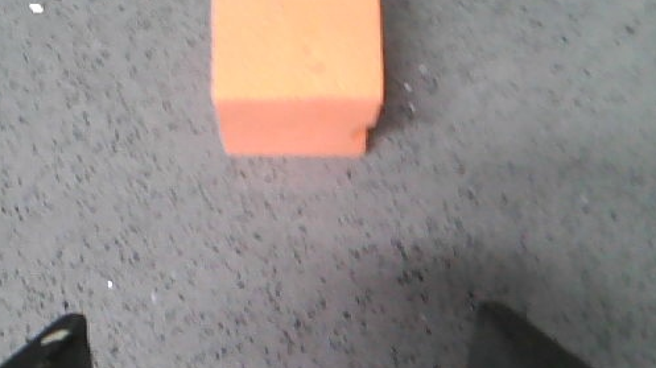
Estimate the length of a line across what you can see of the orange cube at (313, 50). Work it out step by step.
Real size ≈ 5.6 cm
Edge pixels: (213, 50), (380, 50)
Apparent size = 380 - 213 = 167 px
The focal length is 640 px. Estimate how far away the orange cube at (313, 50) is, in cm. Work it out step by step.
Distance from the camera = focal length × real size / apparent size = 640 × 5.6 / 167 = 21.5 cm
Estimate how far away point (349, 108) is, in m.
0.22
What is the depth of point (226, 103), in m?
0.21
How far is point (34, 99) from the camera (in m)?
0.28
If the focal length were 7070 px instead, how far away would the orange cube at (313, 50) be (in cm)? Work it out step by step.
Distance from the camera = focal length × real size / apparent size = 7070 × 5.6 / 167 = 237.1 cm
